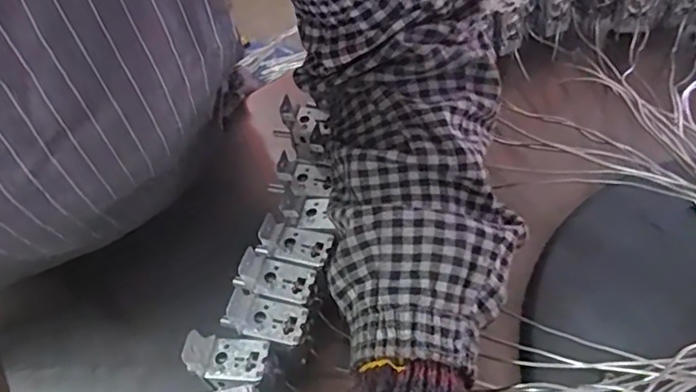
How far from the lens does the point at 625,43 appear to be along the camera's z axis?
0.49m

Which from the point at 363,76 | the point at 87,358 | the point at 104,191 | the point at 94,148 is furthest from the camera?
the point at 87,358

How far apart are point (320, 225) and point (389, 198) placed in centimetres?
6.3

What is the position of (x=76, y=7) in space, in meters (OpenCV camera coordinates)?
(-0.106, -0.073, 0.220)

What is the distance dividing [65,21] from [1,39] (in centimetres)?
2.4

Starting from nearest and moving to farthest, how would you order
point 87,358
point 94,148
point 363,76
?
1. point 94,148
2. point 363,76
3. point 87,358

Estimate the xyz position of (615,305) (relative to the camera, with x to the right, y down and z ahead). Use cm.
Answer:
(16.8, 6.9, 35.3)

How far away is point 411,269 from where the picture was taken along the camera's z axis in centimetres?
27.6

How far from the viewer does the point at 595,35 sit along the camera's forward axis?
494 millimetres

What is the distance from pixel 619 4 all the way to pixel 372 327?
0.36 meters

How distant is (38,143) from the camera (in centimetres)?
23.5

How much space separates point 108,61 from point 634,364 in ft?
0.96

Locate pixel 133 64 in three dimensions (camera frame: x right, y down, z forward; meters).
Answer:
(-0.092, -0.057, 0.243)

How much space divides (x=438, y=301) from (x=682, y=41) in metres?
0.38

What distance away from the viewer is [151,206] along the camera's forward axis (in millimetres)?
374

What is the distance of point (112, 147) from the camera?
10.26 inches

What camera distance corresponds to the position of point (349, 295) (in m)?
0.30

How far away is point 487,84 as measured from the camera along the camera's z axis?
0.32m

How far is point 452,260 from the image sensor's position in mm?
270

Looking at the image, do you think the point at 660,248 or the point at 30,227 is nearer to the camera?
the point at 30,227

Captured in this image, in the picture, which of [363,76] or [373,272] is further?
[363,76]

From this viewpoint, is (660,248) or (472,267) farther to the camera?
(660,248)

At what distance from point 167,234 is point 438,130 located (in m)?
0.23
